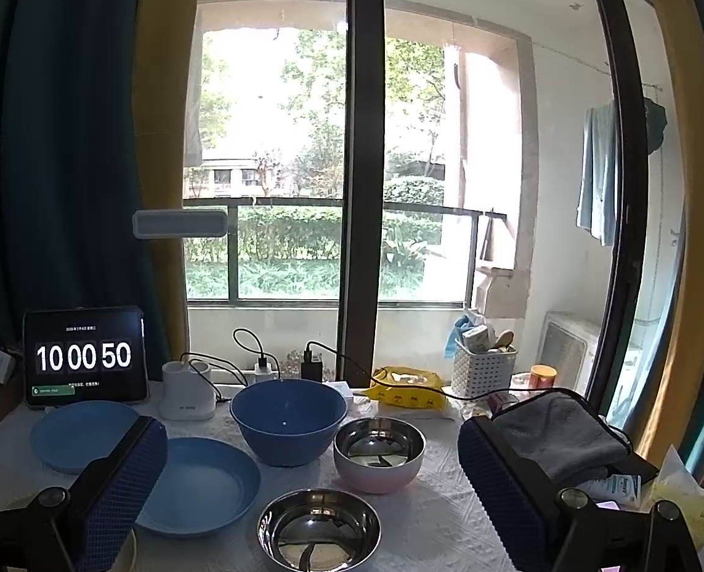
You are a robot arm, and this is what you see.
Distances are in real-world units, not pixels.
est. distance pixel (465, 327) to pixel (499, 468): 628 millimeters
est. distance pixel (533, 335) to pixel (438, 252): 849 millimeters
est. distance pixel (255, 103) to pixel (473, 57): 1643 millimeters
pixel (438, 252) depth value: 2313 millimeters
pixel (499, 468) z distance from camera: 86 millimeters
